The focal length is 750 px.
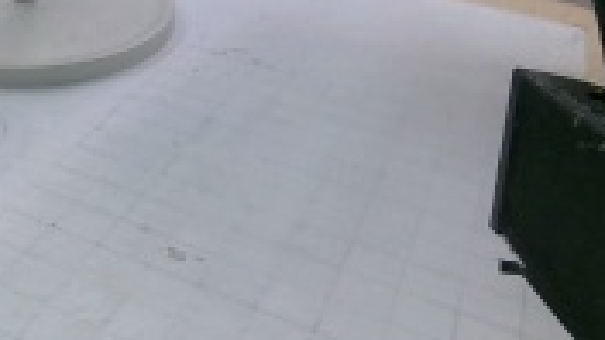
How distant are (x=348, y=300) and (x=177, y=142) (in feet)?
0.415

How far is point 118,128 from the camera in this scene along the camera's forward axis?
0.387m

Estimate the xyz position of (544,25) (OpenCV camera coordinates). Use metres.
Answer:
(0.180, -0.111, 0.598)

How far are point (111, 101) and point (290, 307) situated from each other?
0.170m

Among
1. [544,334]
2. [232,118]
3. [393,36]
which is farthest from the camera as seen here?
[393,36]

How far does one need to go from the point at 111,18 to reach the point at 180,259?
21.6 centimetres

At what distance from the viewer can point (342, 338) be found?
0.300 metres

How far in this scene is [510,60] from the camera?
20.96 inches

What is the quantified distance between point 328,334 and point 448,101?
0.216 meters

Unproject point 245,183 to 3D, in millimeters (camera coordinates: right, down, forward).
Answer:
(-28, 6, 368)

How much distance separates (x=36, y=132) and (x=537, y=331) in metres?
0.245

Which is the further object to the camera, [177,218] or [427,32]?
[427,32]

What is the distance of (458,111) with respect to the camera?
0.463 metres

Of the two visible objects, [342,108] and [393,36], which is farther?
[393,36]

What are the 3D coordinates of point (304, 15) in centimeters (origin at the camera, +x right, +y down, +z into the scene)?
(0.1, -11.2, 54.4)

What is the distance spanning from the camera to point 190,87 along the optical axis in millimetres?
435

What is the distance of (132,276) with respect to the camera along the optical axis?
0.997 feet

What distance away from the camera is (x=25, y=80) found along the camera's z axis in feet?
1.325

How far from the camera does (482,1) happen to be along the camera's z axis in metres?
0.655

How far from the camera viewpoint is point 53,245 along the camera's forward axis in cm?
30.8

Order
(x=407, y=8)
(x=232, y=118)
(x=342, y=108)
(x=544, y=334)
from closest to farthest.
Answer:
(x=544, y=334) < (x=232, y=118) < (x=342, y=108) < (x=407, y=8)

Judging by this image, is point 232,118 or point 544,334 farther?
point 232,118

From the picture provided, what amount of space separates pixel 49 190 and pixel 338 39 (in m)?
0.252
